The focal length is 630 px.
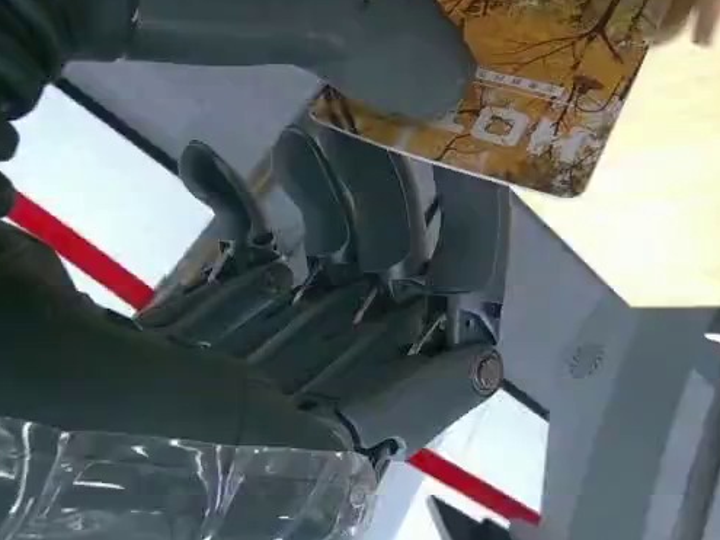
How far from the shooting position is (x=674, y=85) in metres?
0.29

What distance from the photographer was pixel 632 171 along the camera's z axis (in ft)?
1.18

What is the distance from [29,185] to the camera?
8.340ft

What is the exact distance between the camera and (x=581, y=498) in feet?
3.46

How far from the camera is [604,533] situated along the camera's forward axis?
1058 millimetres

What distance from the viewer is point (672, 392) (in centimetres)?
120.2

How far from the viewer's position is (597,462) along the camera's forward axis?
1.09 m

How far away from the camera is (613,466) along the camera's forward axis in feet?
3.61
